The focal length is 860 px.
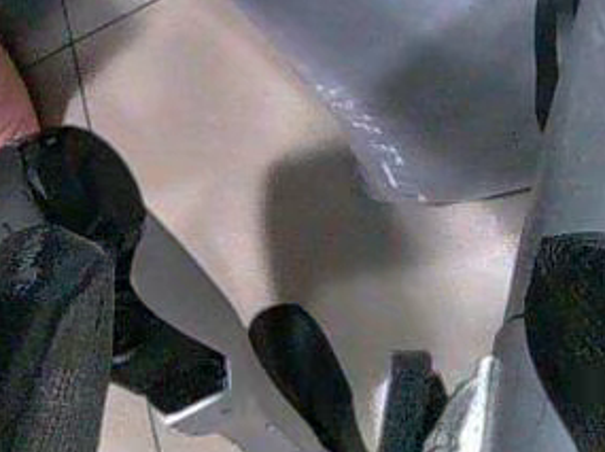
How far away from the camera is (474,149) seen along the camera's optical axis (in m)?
0.562

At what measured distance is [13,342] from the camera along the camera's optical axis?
0.073 m

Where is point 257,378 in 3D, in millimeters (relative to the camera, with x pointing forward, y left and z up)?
(547, 29, -96)

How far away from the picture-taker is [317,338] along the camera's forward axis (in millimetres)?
668

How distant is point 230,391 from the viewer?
1.674 feet

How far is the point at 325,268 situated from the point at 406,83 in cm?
23.4

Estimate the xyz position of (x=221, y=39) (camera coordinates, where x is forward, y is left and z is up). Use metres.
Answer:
(0.762, 0.073, 0.166)

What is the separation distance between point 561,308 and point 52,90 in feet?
2.626

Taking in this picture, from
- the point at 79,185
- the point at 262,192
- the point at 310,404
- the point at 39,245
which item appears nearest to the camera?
the point at 39,245

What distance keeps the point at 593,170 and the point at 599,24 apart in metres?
0.070

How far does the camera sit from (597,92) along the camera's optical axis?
228 mm

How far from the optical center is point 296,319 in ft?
2.199

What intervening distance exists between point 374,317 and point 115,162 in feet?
0.927

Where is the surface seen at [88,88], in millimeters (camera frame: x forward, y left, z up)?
(820, 208, 133)

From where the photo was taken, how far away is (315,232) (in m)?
0.710

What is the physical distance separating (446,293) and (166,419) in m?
0.251

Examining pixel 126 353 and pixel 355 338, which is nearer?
pixel 126 353

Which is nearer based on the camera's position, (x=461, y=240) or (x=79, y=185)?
(x=79, y=185)

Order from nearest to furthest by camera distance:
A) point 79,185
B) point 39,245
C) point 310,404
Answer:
point 39,245
point 79,185
point 310,404

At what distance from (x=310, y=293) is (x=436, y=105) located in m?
0.238

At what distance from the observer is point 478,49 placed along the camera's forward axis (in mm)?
485

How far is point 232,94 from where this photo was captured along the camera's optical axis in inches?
29.62

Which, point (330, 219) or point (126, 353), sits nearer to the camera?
point (126, 353)
